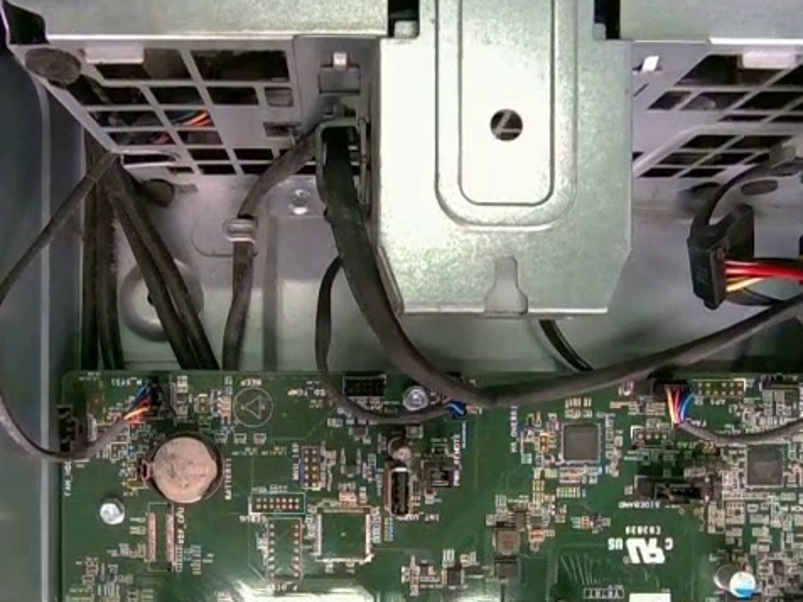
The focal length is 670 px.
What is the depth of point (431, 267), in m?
0.126
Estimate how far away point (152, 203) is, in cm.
22.4
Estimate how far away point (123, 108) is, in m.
0.161
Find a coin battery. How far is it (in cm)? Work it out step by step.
Position in the image: (183, 467)
Endpoints: (160, 445), (209, 494)
Size in pixels = √((209 − 160)² + (494 − 445)²) = 69 px
Physical size ≈ 2.1 cm
Distance from the camera = focal length × physical size ÷ size in pixels = 670 × 2.1 ÷ 69 = 20.4 cm
